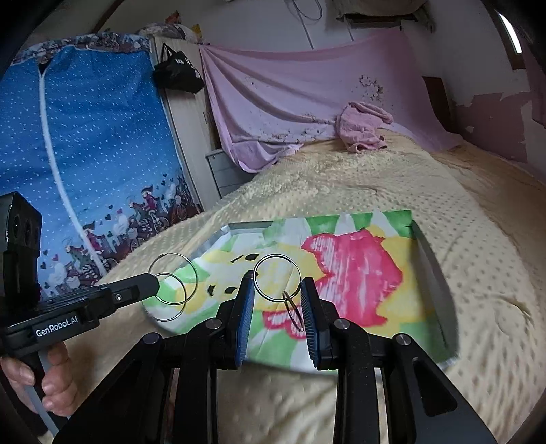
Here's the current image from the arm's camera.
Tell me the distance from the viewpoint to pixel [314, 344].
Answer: It's roughly 0.075 m from the lens.
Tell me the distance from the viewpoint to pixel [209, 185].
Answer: It's roughly 1.467 m from the lens.
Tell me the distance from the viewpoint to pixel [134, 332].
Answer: It's roughly 0.225 m from the lens.
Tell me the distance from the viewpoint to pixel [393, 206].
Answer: It's roughly 0.387 m from the lens.
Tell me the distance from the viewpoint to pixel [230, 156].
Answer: It's roughly 1.328 m from the lens.
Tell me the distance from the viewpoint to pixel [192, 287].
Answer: It's roughly 0.296 m from the lens.
